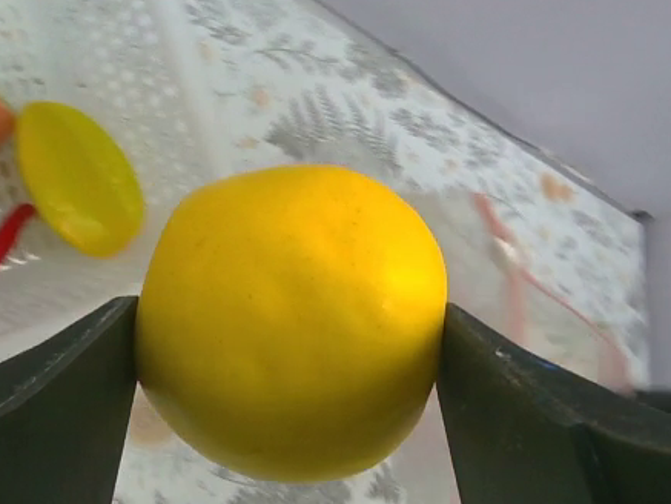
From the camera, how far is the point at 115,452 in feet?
0.408

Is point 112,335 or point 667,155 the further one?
point 667,155

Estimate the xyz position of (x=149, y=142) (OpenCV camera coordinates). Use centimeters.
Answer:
(-10.7, -6.3, 33.9)

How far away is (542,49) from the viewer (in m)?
0.617

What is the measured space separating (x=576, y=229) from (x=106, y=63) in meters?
0.647

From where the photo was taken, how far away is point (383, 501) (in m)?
0.504

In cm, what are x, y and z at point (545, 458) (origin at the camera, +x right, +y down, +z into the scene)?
(2.8, 2.8, 8.4)

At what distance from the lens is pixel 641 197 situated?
2.987ft

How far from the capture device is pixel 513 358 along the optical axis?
0.105 m

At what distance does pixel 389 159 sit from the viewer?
0.580 m

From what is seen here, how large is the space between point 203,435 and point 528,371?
6.5 cm

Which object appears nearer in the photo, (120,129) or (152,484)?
(120,129)

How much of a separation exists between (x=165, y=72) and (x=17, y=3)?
0.421 feet

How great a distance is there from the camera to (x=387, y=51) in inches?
24.01

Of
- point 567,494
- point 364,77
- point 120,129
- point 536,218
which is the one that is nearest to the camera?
point 567,494

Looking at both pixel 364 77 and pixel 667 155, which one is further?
pixel 667 155

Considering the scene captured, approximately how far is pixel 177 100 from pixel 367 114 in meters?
0.278

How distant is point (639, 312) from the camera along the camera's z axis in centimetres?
88.2

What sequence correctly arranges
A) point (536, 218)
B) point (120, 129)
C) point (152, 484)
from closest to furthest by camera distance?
point (120, 129), point (152, 484), point (536, 218)

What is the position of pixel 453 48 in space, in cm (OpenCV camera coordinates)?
(12.1, -20.9, 62.5)

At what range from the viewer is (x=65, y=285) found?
35.9cm

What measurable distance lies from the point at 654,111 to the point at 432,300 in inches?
27.15
